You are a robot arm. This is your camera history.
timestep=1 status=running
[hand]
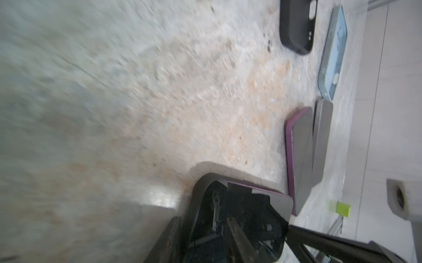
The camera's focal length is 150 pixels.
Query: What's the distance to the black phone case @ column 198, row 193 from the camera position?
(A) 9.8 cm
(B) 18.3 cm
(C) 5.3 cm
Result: A
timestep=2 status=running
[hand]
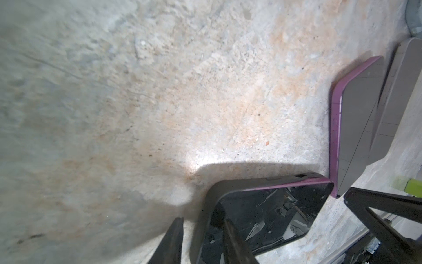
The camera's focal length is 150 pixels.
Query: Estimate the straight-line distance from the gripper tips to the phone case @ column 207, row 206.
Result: 1.2 cm
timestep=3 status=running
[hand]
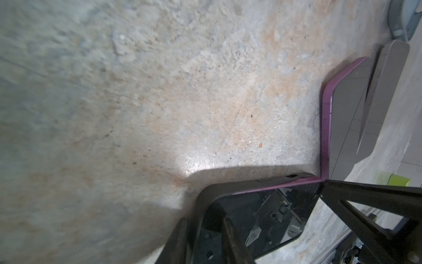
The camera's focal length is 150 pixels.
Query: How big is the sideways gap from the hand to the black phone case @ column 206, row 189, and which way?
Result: right 0.3 cm
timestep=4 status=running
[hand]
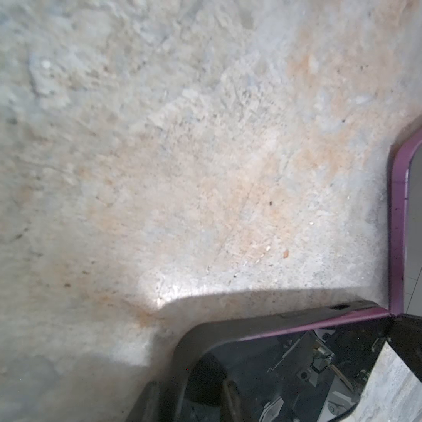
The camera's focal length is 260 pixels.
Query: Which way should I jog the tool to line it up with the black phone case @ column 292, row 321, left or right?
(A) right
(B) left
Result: A
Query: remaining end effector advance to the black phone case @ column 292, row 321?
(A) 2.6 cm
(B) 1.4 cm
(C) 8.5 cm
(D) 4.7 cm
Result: A
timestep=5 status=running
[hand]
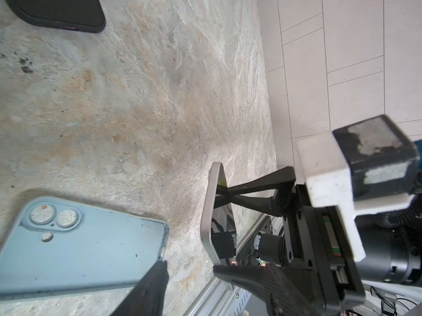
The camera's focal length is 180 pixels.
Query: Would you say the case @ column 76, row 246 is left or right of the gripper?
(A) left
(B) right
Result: A
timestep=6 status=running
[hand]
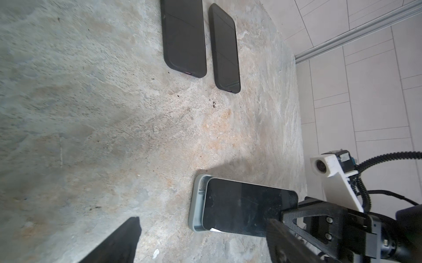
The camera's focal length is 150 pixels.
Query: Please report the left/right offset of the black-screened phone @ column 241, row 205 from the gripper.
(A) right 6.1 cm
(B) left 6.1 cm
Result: A
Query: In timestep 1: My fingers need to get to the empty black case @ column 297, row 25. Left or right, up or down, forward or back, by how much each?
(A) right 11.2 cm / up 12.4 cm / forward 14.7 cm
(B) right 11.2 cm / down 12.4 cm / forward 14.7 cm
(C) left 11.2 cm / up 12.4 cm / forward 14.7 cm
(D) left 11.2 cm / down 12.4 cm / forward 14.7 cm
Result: A
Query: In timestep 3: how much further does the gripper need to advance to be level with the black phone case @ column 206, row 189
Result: 1.0 cm
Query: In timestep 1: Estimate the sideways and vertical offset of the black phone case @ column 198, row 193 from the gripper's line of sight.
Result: left 0.3 cm / up 1.4 cm
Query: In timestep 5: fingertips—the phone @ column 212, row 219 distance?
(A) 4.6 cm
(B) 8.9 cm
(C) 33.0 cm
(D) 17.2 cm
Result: A
